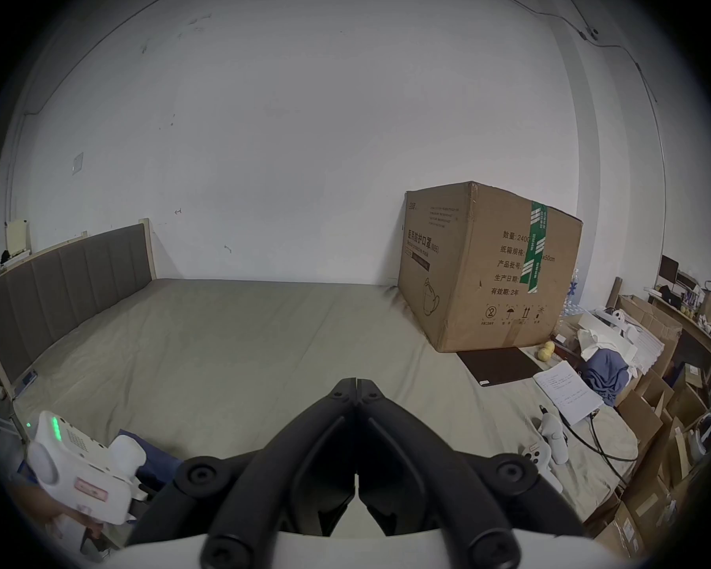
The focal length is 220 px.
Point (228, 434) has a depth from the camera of 31 cm.
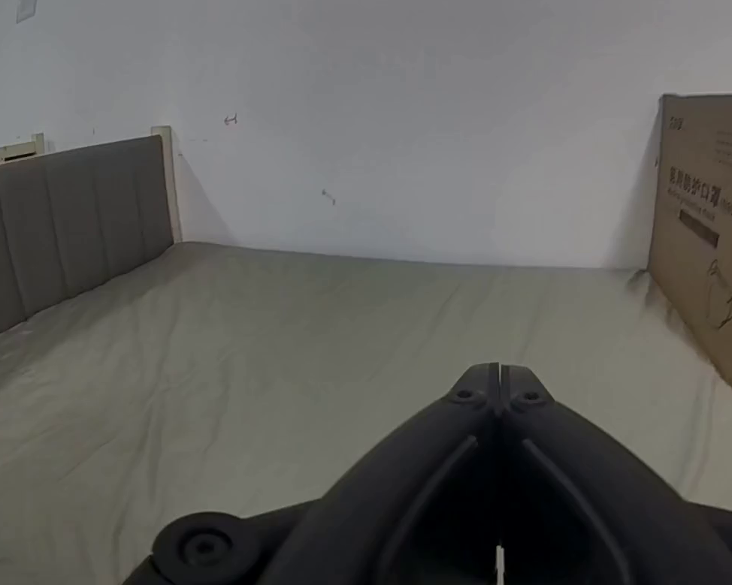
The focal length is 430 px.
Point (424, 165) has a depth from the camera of 111 cm.
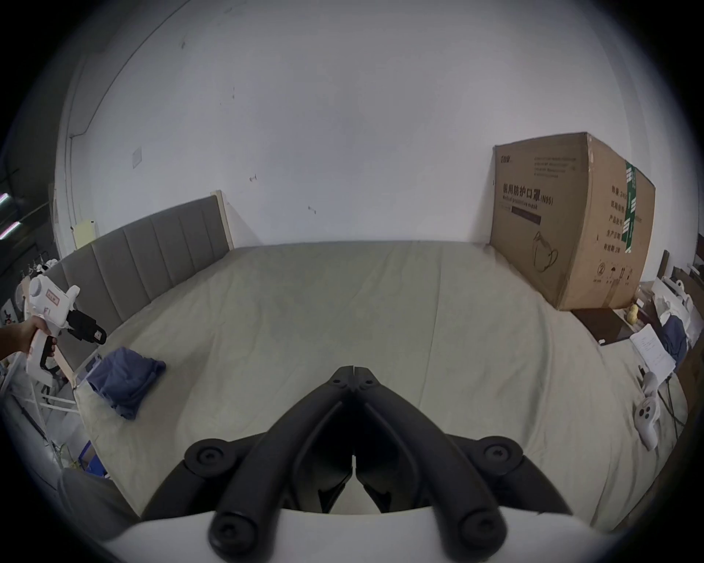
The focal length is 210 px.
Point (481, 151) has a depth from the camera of 74 cm.
